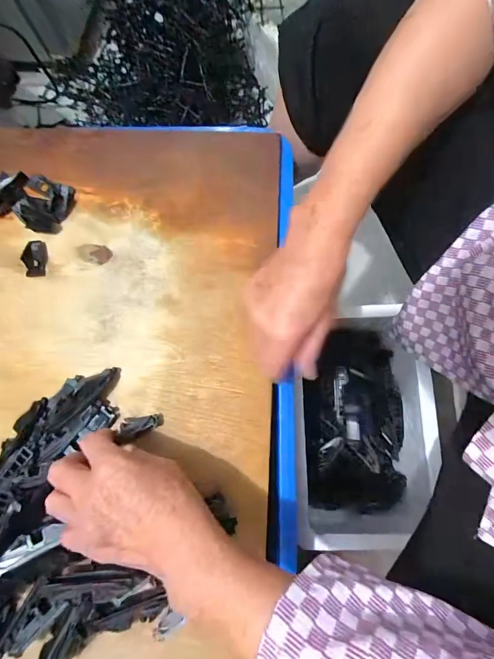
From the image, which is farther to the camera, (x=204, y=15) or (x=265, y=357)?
(x=204, y=15)

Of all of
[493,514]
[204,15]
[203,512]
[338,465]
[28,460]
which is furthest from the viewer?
[204,15]

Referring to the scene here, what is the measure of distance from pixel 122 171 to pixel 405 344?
39.3 centimetres

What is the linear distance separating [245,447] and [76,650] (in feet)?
0.70

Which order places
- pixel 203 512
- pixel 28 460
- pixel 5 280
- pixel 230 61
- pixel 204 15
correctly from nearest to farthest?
pixel 203 512
pixel 28 460
pixel 5 280
pixel 204 15
pixel 230 61

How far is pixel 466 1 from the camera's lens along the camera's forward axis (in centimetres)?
22.8

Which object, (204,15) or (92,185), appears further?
(204,15)

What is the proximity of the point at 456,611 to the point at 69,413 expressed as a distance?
13.32 inches

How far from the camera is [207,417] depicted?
14.04 inches

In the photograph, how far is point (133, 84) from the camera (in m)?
0.66

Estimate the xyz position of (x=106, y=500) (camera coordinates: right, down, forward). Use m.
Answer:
(-0.100, 0.122, 0.252)

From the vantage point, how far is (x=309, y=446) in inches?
20.21

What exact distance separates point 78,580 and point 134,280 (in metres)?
0.28

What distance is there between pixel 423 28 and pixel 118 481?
380 mm

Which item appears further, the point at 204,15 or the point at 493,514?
the point at 204,15

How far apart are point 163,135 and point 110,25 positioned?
1.499 feet

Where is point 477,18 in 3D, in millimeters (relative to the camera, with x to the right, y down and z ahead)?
(152, -204, 232)

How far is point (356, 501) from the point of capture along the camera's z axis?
1.635 feet

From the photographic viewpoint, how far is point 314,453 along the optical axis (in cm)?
51.1

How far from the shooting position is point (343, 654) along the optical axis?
7.17 inches

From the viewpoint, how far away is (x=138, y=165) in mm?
408

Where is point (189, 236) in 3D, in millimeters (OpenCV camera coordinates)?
(-65, -105, 398)

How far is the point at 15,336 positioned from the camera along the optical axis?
37.2 cm
